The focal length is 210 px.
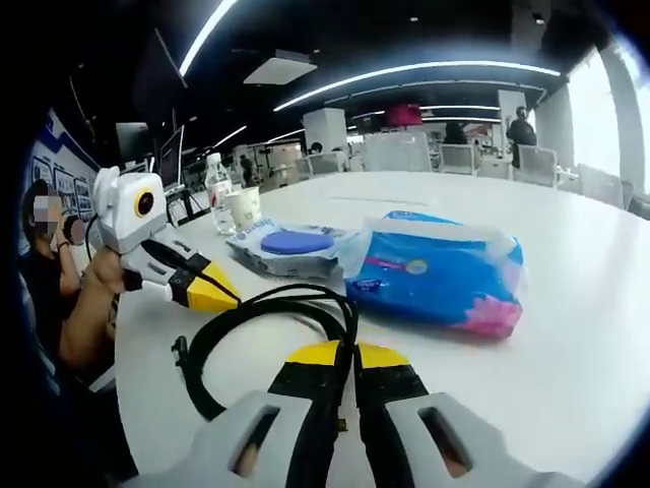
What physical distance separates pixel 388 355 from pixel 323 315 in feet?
0.273

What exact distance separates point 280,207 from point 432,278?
50.5cm

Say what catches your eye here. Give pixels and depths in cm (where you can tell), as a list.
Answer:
- blue tissue pack (437, 270): 14.6 cm
- black cable (266, 310)

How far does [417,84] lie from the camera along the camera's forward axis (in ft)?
11.522

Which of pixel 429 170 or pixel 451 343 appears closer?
pixel 451 343

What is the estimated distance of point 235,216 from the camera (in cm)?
36.7

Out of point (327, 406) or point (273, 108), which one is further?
point (273, 108)

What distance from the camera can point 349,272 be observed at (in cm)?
17.5

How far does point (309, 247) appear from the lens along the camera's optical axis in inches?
10.27

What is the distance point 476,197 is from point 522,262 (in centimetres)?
42.2

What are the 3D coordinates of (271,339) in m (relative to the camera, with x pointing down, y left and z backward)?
(0.071, 0.056, -0.152)

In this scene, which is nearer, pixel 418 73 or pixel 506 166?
pixel 506 166

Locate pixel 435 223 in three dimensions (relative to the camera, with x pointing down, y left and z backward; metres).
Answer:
(-0.019, -0.071, -0.157)

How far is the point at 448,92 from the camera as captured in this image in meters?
3.587

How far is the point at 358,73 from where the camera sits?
307.3 centimetres

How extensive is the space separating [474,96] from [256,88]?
4815mm

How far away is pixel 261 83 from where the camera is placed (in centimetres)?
277.2

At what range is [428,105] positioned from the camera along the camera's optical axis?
12.738 ft
